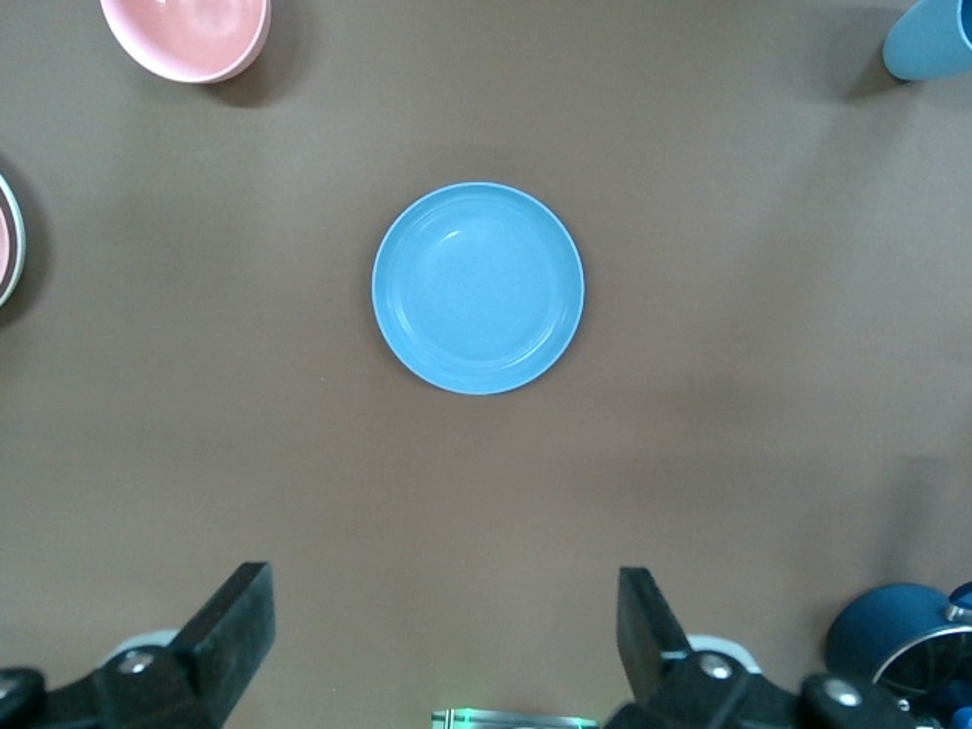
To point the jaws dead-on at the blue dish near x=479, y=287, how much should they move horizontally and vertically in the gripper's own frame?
Right 0.004 m, then up 0.088 m.

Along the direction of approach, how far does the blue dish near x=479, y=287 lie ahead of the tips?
Roughly 0.416 m.

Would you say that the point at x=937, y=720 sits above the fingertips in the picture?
No.

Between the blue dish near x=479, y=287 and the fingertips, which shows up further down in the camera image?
The fingertips.

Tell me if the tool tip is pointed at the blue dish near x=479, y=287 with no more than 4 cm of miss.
no

